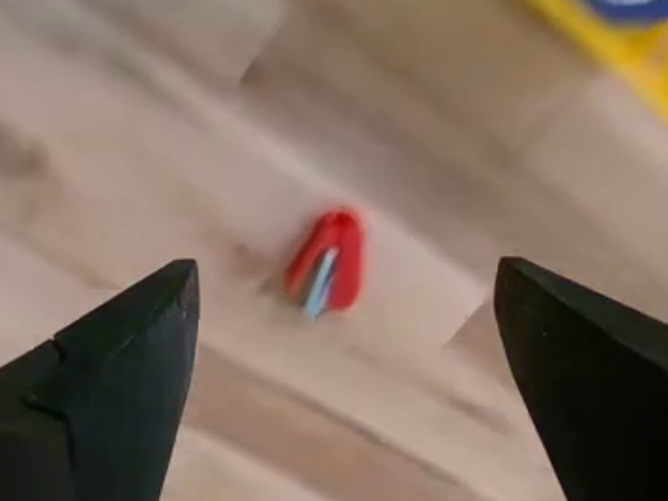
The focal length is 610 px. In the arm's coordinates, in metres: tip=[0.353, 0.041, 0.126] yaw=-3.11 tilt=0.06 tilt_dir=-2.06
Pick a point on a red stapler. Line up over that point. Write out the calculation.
Red stapler: at (324, 257)
Going straight down, the gripper lands at: (313, 122)
Offset right in the image ≈ 0.005 m
Offset up in the image ≈ -0.058 m
Image right, in the arm's axes = (cos(yaw), sin(yaw)) = (cos(-3.11), sin(-3.11)) = (-1.000, -0.032)
Image up, in the arm's axes = (-sin(yaw), cos(yaw)) = (0.032, -1.000)
Move = offset right × image right + offset up × image up = 0.005 × (-1.000, -0.032) + (-0.058) × (0.032, -1.000) = (-0.007, 0.058) m
New position = tip + move = (0.353, 0.041) + (-0.007, 0.058) = (0.346, 0.099) m
Distance to move = √((-0.007)² + 0.058²) = 0.058 m
Already lined up (within 0.02 m)? 0.058 ≥ 0.02, so no
